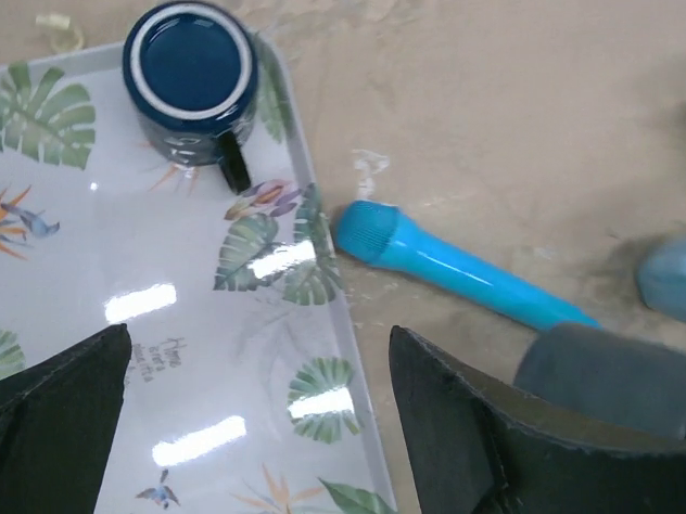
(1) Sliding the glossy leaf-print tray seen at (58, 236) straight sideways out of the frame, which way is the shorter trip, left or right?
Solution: Left
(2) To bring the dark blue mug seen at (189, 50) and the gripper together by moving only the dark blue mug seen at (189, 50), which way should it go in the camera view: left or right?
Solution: Right
